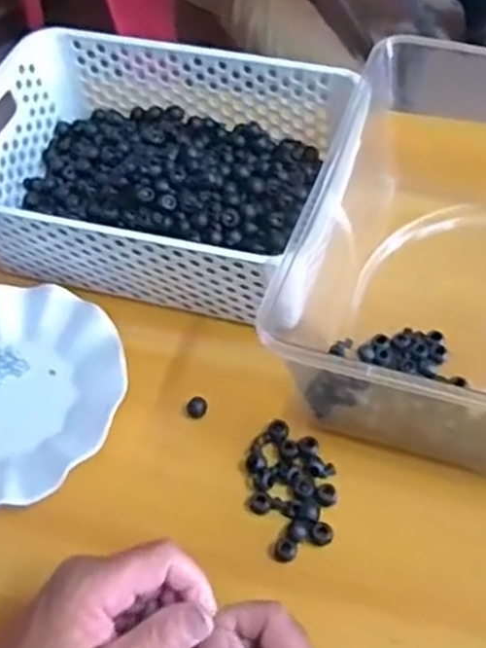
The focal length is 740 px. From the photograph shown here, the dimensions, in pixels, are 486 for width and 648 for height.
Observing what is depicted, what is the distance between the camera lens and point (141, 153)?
64.9 centimetres

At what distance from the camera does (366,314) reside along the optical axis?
1.927 ft

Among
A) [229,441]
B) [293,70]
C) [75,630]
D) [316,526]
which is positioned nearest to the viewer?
[75,630]

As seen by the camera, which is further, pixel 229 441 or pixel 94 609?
pixel 229 441

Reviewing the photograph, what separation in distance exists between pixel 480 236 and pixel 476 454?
184 millimetres

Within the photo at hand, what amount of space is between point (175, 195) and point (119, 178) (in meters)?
0.050

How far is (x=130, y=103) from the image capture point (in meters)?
0.689

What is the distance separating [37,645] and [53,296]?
0.309 meters

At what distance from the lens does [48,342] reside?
606mm

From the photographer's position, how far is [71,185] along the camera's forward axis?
2.162 ft

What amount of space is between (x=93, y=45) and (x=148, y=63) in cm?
4.9

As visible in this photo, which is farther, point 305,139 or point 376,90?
point 305,139

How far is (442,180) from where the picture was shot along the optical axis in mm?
615

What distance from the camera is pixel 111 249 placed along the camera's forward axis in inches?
21.47

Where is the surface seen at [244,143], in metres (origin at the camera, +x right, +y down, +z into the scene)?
(0.002, -0.159, 0.655)

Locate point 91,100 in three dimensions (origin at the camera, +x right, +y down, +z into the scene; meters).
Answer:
(-0.140, -0.208, 0.705)

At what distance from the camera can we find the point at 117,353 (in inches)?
22.76

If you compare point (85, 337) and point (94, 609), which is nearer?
point (94, 609)

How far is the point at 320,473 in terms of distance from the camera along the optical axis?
516 mm

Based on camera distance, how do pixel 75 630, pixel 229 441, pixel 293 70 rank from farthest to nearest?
pixel 293 70
pixel 229 441
pixel 75 630

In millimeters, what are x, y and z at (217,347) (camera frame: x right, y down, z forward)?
(-20, 19, 592)

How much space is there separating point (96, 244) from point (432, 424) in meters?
0.276

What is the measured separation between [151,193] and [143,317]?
10.1 centimetres
